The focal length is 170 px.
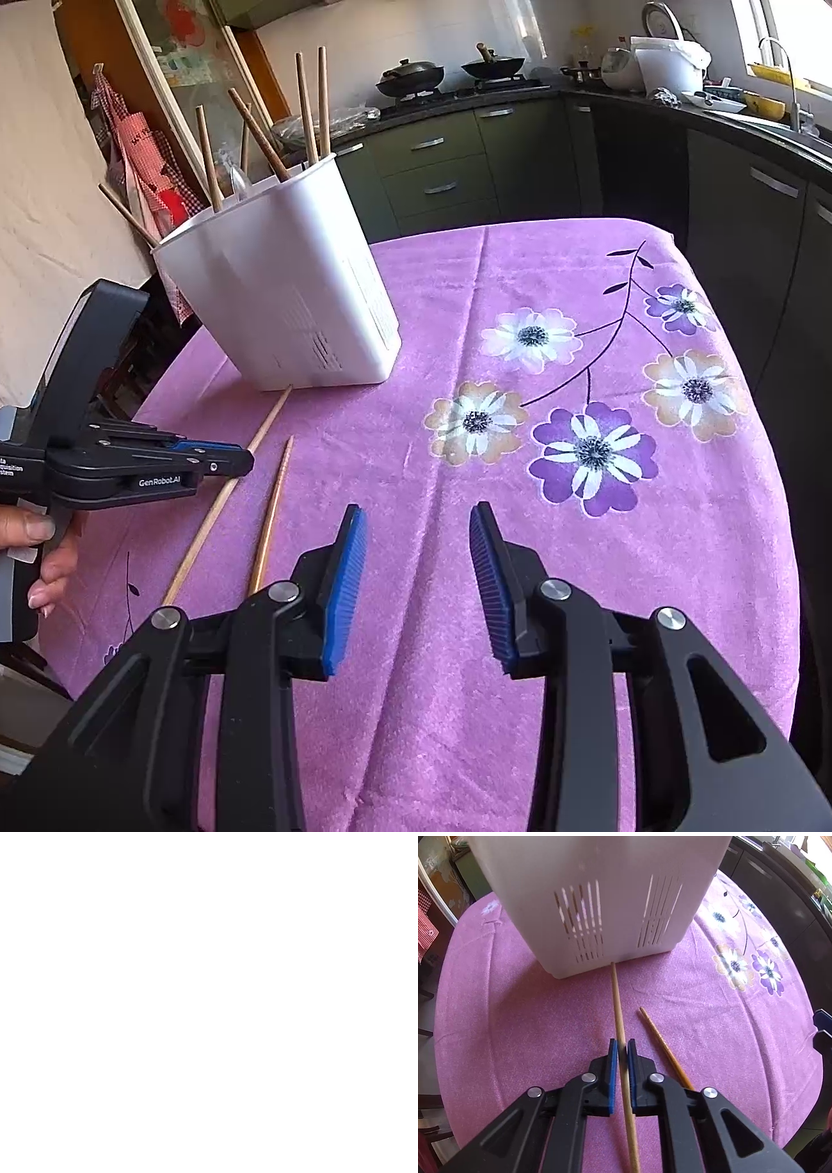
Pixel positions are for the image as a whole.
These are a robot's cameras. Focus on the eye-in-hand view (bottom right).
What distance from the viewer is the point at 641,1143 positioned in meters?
0.114

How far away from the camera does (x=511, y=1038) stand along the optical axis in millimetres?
136

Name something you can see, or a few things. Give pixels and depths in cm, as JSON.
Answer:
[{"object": "white slotted utensil holder", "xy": [601, 888], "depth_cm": 7.6}, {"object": "light chopstick", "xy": [617, 997], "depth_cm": 14.1}, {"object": "darker chopstick", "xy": [657, 1034], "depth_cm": 14.3}]

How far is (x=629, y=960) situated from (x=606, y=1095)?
129 millimetres

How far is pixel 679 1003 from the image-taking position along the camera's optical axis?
0.156 m

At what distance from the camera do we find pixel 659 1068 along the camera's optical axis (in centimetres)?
13.7

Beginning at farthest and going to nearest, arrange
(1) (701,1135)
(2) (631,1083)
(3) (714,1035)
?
(3) (714,1035), (2) (631,1083), (1) (701,1135)

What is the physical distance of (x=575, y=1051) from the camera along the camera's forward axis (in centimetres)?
13.7

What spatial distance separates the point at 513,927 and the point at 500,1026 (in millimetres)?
136

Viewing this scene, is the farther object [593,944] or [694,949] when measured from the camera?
[694,949]

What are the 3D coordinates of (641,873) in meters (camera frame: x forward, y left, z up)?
(0.072, -0.009, 0.070)

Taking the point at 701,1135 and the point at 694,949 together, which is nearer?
the point at 701,1135

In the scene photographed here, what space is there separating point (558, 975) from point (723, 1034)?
167mm

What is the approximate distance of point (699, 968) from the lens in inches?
6.72

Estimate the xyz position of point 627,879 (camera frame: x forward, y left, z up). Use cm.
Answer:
(7.4, -0.2, 6.7)

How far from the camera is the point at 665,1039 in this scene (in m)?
0.145

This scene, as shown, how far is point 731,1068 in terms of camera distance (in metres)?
0.138

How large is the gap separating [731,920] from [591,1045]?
0.259 m
